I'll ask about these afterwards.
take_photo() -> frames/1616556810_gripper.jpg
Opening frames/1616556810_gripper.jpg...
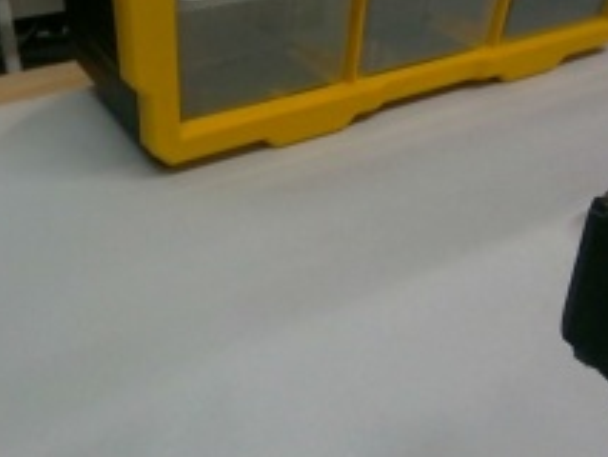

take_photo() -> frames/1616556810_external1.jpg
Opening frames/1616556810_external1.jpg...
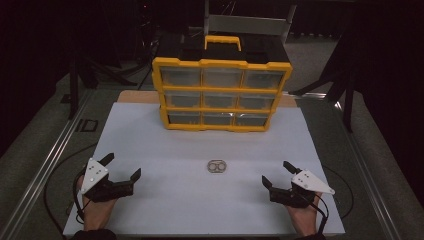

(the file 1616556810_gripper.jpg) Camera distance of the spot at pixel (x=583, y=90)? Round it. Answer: It's 0.46 metres away.
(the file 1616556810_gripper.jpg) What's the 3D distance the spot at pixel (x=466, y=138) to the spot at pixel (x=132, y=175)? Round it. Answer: It's about 0.20 metres.
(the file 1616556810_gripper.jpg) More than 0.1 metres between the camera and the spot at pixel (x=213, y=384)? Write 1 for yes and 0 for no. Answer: 1
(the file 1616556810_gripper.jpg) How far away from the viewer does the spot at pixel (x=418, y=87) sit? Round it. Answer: 0.42 metres.
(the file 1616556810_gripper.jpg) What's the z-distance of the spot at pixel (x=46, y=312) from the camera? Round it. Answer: I'd estimate 0.25 metres.
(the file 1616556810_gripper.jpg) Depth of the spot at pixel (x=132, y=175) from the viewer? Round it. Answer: It's 0.33 metres away.
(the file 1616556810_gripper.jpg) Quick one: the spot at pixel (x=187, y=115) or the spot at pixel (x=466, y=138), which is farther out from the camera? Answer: That would be the spot at pixel (x=466, y=138).
